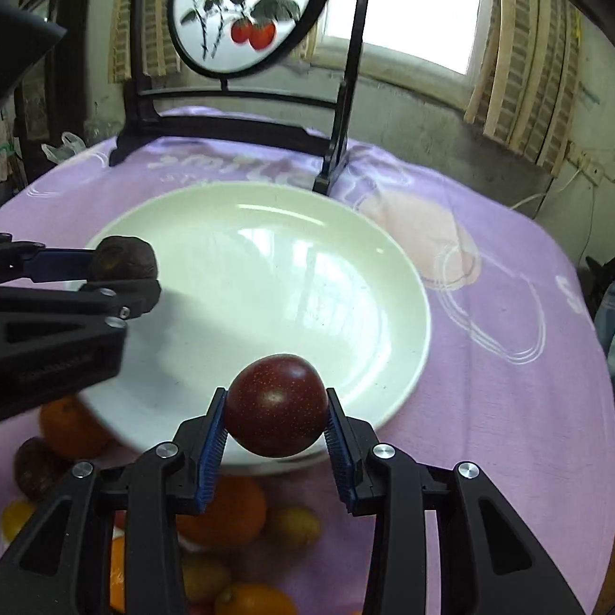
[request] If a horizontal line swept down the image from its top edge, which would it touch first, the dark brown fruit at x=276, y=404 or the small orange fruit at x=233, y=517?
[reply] the dark brown fruit
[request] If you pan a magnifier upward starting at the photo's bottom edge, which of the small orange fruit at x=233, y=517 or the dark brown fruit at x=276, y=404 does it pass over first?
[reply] the small orange fruit
